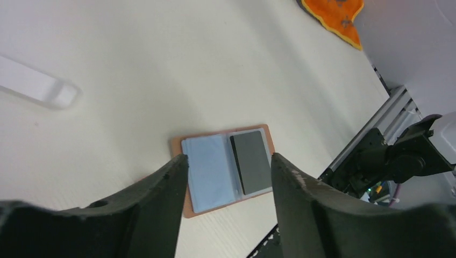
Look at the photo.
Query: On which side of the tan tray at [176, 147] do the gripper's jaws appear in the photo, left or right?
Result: Right.
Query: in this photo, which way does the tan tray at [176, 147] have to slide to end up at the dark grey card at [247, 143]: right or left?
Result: Right.
